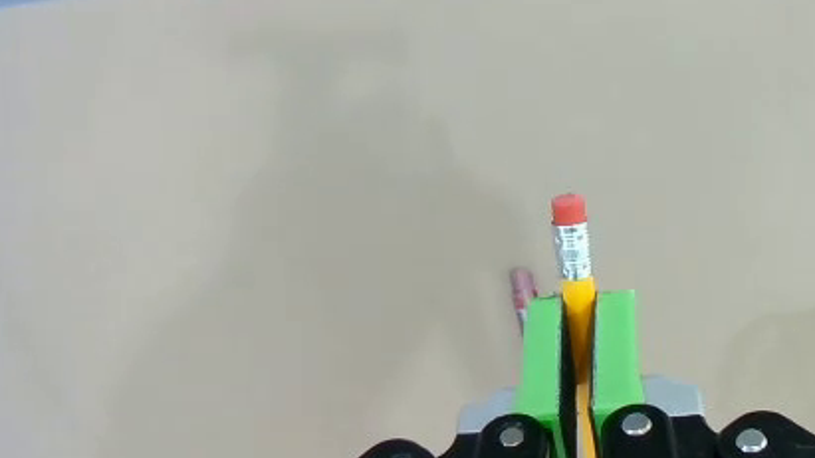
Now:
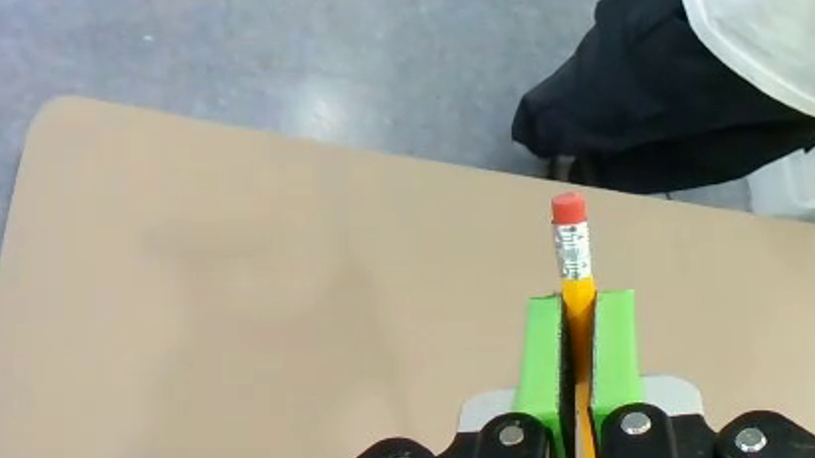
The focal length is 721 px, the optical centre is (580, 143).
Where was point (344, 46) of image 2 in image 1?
out of view
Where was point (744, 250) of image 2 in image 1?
[725, 12]
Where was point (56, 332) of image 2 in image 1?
out of view
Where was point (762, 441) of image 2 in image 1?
on the gripper
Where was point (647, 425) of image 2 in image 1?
on the gripper
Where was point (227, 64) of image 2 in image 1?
out of view
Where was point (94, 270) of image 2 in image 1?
out of view
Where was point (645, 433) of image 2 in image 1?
on the gripper
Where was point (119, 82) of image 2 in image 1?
out of view
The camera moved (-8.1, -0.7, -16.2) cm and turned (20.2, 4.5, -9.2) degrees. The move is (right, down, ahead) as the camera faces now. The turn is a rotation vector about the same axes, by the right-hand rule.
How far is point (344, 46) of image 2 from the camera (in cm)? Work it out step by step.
Match in image 1: out of view, so can't triangulate
Estimated depth ≈ 144.5 cm
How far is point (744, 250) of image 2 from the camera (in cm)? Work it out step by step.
Match in image 1: (725, 12)
Lens distortion: small
With the camera's turn undone = (725, 12) rotated by (-20.2, -4.5, 9.2) degrees = (665, 288)
Disparity in x = 665 - 744 = -79 px
Pixels from centre = 665 - 580 = 85 px
Depth = (focal length · move right - pixels from centre · move ahead) / disparity = (721 · (-8.1) - 85 · (-16.2)) / (-79) = (-5840.1 - (-1377)) / (-79) = -4463.1 / (-79) = 56.5 cm
